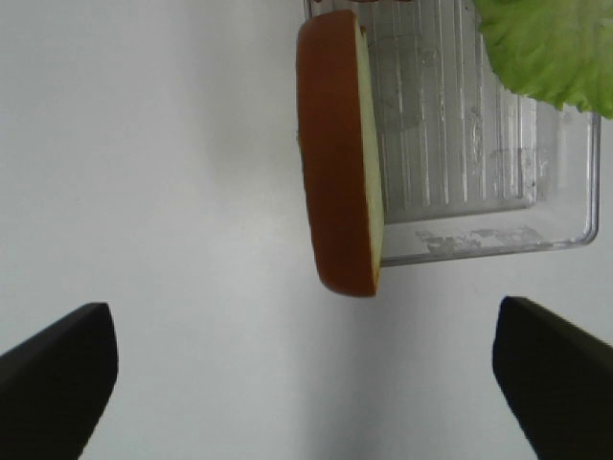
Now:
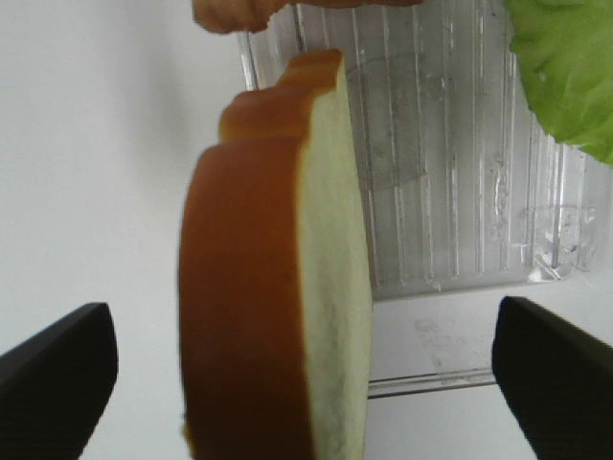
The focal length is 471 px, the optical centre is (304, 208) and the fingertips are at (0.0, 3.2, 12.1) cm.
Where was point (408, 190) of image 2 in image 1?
[410, 134]
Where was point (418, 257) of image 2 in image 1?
[417, 188]
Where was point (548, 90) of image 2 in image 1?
[505, 57]
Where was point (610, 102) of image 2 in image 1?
[545, 59]
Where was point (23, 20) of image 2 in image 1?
out of view
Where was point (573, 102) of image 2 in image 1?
[521, 63]
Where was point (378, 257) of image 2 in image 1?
[388, 187]
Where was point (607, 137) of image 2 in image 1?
[544, 83]
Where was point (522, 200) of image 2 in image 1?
[493, 144]
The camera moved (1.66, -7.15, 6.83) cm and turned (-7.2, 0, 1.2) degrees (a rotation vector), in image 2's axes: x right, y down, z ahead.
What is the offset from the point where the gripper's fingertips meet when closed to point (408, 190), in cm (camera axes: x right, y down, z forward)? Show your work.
Same point in image 1: (410, 134)
Lens distortion: small
With the camera's turn undone = (410, 134) rotated by (7.2, 0, -1.2) degrees = (411, 69)
Disparity in y = 69 - 190 = -121 px
Pixels from centre = 69 - 208 = -139 px
Depth = (focal length · move down - pixels from centre · move ahead) / disparity = (471 · (-7.15) - (-139) · 6.83) / (-121) = (-3367.65 - (-949.37)) / (-121) = -2418.28 / (-121) = 20.0 cm
Right of the camera = (x - centre x) · depth / focal length = (408 - 304) · 20.0 / 471 = 4.4 cm
Down from the camera = (y - centre y) · depth / focal length = (190 - 208) · 20.0 / 471 = -0.8 cm
Offset = (right, down, depth) - fingertips = (4.4, -0.8, 20.0) - (0.0, 3.2, 12.1) = (4.4, -4.0, 7.9) cm
Between the fingers? no
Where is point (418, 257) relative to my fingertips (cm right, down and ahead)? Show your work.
Same point in image 1: (417, 188)
Lens distortion: small
With the camera's turn undone = (417, 188) rotated by (7.2, 0, -1.2) degrees = (417, 126)
Disparity in y = 126 - 257 = -131 px
Pixels from centre = 126 - 208 = -82 px
Depth = (focal length · move down - pixels from centre · move ahead) / disparity = (471 · (-7.15) - (-82) · 6.83) / (-131) = (-3367.65 - (-560.06)) / (-131) = -2807.59 / (-131) = 21.4 cm
Right of the camera = (x - centre x) · depth / focal length = (418 - 304) · 21.4 / 471 = 5.2 cm
Down from the camera = (y - centre y) · depth / focal length = (257 - 208) · 21.4 / 471 = 2.2 cm
Offset = (right, down, depth) - fingertips = (5.2, 2.2, 21.4) - (0.0, 3.2, 12.1) = (5.2, -1.0, 9.3) cm
Between the fingers? no
